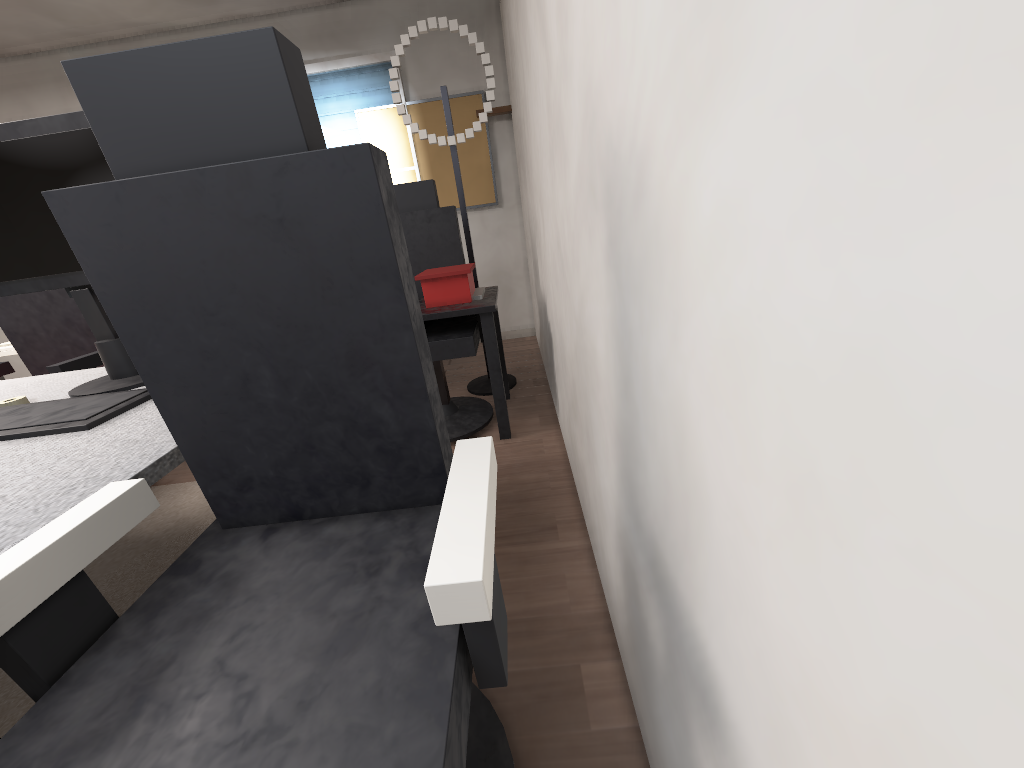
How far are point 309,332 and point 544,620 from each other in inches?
39.36

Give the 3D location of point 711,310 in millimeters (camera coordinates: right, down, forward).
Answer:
(159, -59, 309)

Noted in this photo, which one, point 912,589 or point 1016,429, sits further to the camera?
point 912,589

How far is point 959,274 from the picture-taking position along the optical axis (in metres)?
0.134

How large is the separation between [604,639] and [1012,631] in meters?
1.094

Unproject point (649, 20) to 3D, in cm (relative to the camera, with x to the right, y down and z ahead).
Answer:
(12.6, -33.4, 35.6)

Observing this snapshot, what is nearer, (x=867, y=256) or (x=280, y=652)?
(x=867, y=256)

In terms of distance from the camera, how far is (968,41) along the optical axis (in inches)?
4.87

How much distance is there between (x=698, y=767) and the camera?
1.590 ft

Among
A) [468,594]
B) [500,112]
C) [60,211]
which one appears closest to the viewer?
[468,594]

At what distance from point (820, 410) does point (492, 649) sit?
1.564 ft

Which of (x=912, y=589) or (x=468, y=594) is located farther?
(x=468, y=594)

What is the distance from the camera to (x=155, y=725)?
0.448 metres

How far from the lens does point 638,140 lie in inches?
16.58

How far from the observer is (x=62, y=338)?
6.430 ft

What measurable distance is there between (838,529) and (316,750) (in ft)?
1.722

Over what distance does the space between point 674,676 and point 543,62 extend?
1378 mm

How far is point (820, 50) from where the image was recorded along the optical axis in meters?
0.179

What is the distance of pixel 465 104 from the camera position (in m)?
3.074

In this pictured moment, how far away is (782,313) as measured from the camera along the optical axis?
0.227 metres

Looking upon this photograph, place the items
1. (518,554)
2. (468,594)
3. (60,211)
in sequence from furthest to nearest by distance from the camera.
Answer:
(518,554) → (60,211) → (468,594)

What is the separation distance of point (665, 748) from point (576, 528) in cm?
78.1

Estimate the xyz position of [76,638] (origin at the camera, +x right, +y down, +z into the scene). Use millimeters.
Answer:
(-617, 360, 549)
